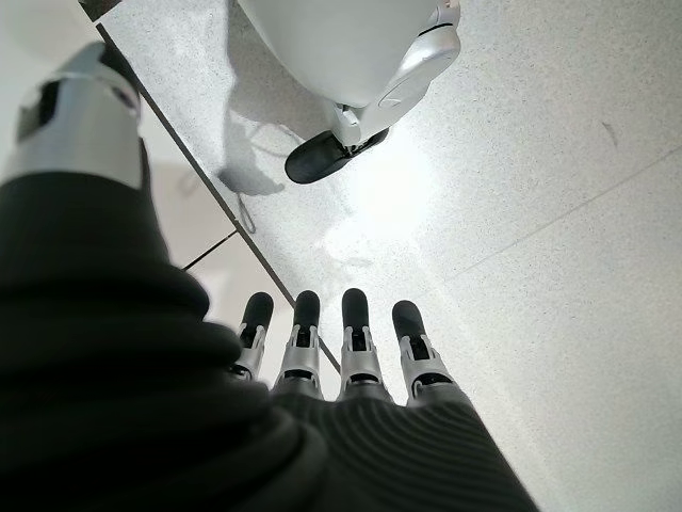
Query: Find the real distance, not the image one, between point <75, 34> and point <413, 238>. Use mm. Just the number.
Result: 552
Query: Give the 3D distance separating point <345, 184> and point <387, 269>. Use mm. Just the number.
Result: 177
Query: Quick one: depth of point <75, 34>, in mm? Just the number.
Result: 383
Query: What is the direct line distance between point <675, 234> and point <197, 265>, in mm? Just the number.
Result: 828
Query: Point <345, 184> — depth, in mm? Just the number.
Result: 591
